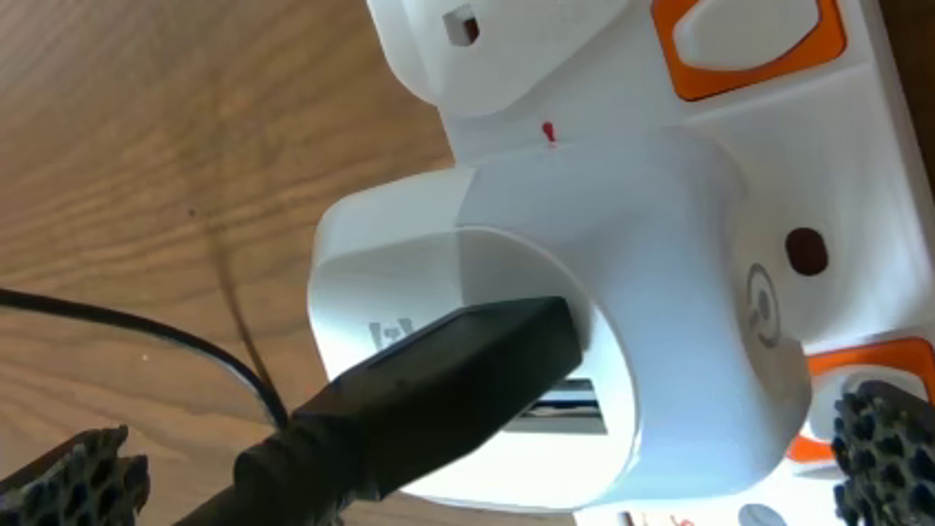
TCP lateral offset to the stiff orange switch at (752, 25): Right by 3.9 centimeters
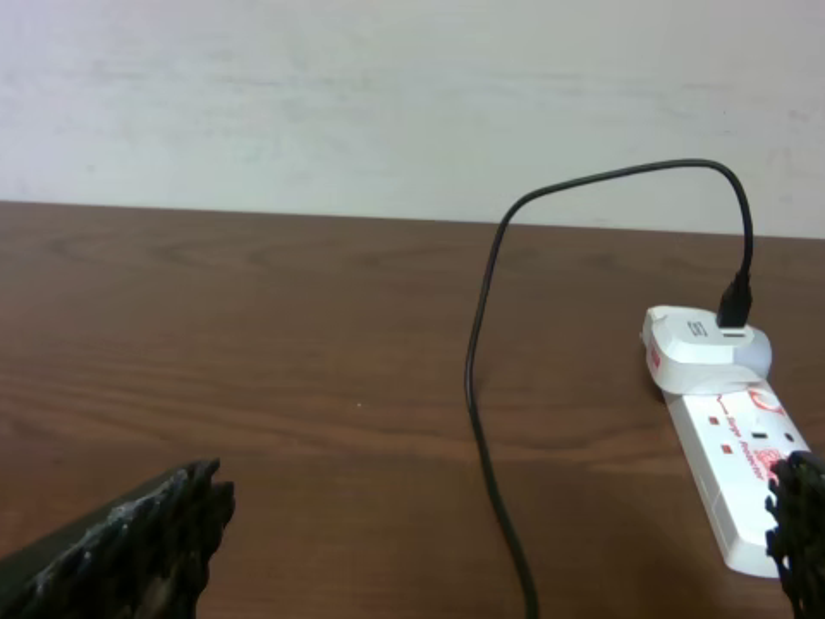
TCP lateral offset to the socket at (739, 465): Right by 13.2 centimeters
